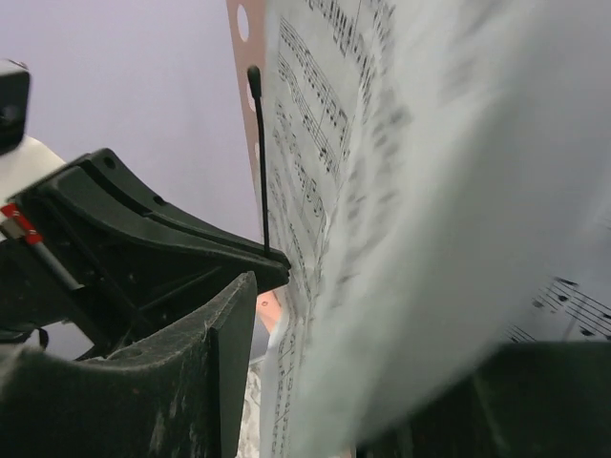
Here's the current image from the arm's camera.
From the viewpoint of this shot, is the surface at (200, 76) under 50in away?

yes

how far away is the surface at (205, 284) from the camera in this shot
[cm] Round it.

approximately 20cm

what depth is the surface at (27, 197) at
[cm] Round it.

approximately 16cm

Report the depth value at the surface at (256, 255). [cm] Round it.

approximately 21cm

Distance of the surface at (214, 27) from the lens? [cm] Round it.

approximately 51cm

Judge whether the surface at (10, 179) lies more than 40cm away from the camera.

no

